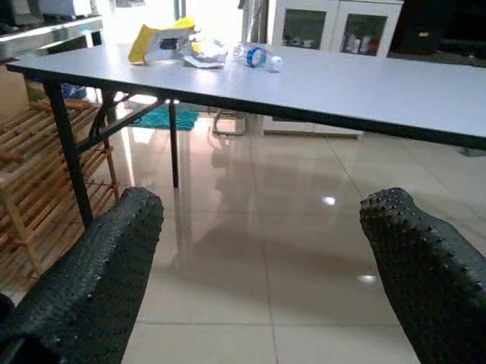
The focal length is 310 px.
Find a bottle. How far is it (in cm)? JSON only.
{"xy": [252, 54], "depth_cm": 74.5}
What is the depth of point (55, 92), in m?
0.719
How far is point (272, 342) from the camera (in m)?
0.871
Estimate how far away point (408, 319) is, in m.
0.076
